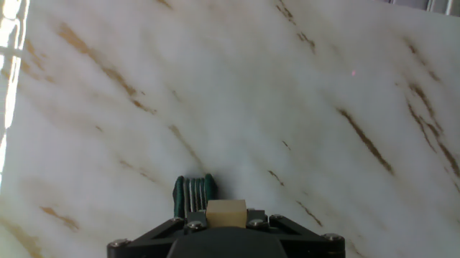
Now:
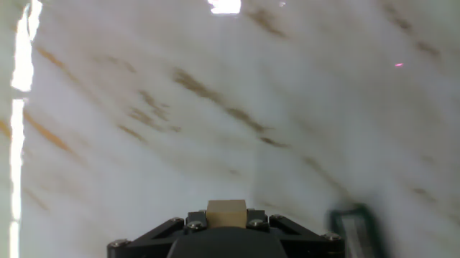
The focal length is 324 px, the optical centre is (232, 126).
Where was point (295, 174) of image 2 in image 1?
[159, 140]
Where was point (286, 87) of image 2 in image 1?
[162, 56]
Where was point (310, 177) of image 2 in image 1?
[172, 144]
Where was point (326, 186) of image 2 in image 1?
[187, 156]
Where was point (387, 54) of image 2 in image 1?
[262, 39]
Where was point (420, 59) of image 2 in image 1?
[293, 49]
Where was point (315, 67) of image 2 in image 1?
[192, 41]
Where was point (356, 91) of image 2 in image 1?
[228, 70]
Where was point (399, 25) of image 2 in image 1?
[278, 13]
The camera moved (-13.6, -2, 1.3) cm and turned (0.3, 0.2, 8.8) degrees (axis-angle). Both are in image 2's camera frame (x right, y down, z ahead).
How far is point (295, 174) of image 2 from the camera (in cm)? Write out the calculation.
Same point in image 1: (159, 140)
Lens distortion: small
Without the rotation = (159, 140) rotated by (-0.3, -0.2, -8.8) degrees = (161, 153)
Disparity in x = 161 − 295 = -134 px
Pixels from centre = 161 − 232 = -71 px
Depth = (focal length × move right − pixels from centre × move ahead) / disparity = (324 × (-13.6) − (-71) × 1.3) / (-134) = (-4406.4 − (-92.3)) / (-134) = -4314.1 / (-134) = 32.2 cm
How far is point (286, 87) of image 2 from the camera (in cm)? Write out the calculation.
Same point in image 1: (162, 56)
Lens distortion: small
Without the rotation = (162, 56) rotated by (-0.3, -0.2, -8.8) degrees = (151, 69)
Disparity in x = 151 − 286 = -135 px
Pixels from centre = 151 − 232 = -81 px
Depth = (focal length × move right − pixels from centre × move ahead) / disparity = (324 × (-13.6) − (-81) × 1.3) / (-135) = (-4406.4 − (-105.3)) / (-135) = -4301.1 / (-135) = 31.9 cm
